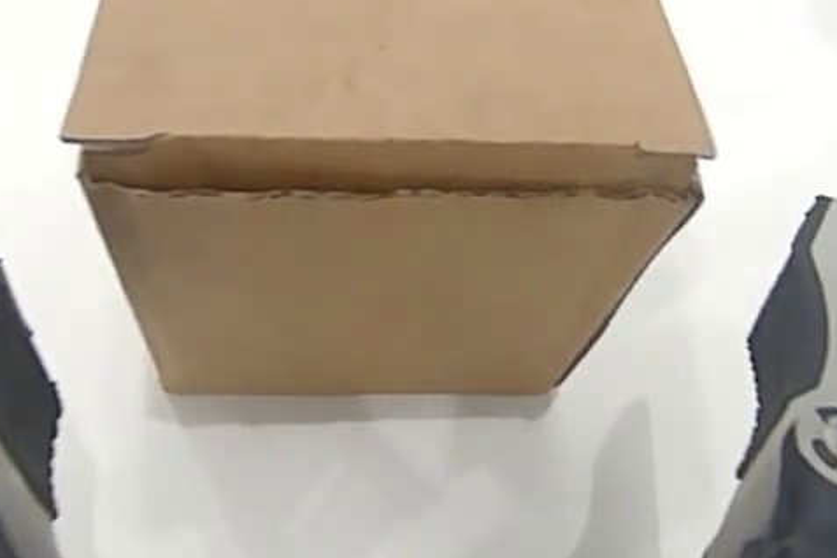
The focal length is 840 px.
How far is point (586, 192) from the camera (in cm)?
11.3
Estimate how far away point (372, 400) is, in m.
0.176
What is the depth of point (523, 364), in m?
0.163
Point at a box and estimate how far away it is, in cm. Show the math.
Pixel: (386, 118)
Edge pixels: (76, 91), (703, 122)
Size in pixels = sqrt((703 - 76)^2 + (122 - 91)^2) = 628 px
True size ≈ 8.1 cm
Depth = focal length * true size / size in pixels = 840 * 8.1 / 628 = 10.8 cm
